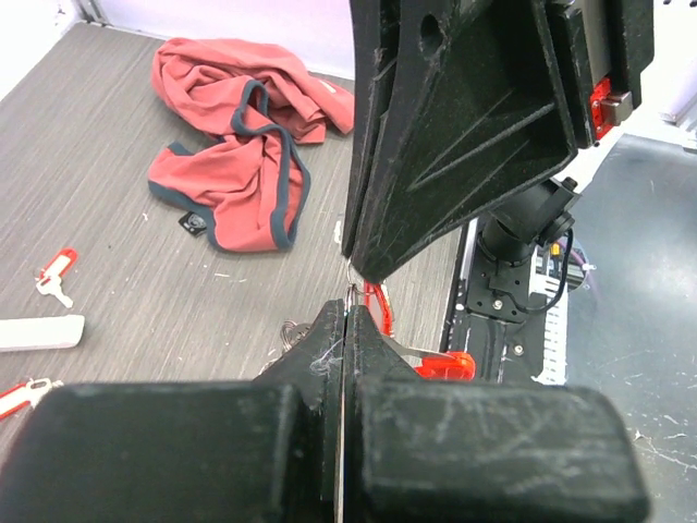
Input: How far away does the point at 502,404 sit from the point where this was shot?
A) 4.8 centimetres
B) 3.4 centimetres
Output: B)
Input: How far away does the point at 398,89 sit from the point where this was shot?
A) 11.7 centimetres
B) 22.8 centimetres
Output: A)
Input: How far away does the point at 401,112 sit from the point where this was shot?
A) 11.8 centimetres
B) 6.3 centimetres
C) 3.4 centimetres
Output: A)
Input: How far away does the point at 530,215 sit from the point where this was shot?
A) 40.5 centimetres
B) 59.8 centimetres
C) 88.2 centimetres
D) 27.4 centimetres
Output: A)
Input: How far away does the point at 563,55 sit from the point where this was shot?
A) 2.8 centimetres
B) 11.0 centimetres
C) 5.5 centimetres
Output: B)
